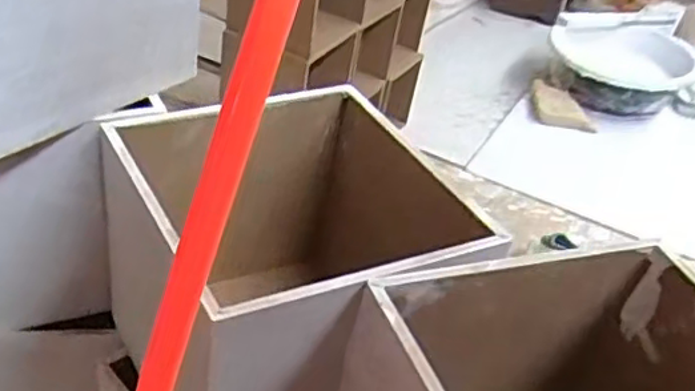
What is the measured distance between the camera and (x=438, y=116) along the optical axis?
1.15 meters

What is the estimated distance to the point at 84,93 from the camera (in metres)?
0.27

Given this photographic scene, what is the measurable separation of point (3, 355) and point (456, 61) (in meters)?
1.09

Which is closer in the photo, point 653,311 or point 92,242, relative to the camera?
point 653,311

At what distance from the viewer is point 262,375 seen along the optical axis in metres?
0.24

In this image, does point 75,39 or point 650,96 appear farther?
point 650,96

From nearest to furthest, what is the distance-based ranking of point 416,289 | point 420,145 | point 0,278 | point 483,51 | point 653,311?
point 416,289 → point 653,311 → point 0,278 → point 420,145 → point 483,51

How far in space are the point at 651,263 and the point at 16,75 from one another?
0.23m

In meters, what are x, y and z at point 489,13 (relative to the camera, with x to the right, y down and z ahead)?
(0.262, -0.341, 1.502)

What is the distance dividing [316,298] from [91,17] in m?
0.13

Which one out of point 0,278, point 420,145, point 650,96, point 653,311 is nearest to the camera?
point 653,311

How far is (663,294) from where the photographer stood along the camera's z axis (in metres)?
0.27

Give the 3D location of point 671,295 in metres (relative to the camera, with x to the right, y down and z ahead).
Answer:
(0.109, 0.035, 0.271)

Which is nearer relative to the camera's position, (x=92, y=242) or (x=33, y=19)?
(x=33, y=19)

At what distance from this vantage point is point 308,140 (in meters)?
0.34

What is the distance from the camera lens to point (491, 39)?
4.733ft

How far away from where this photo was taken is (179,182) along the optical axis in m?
0.31

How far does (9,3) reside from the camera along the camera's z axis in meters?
0.23

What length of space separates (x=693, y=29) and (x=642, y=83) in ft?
0.91

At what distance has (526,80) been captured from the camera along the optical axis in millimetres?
1320

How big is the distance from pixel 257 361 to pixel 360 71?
0.78 metres

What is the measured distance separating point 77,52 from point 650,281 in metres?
0.22

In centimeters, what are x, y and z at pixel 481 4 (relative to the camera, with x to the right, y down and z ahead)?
(25.0, -36.3, 151.9)
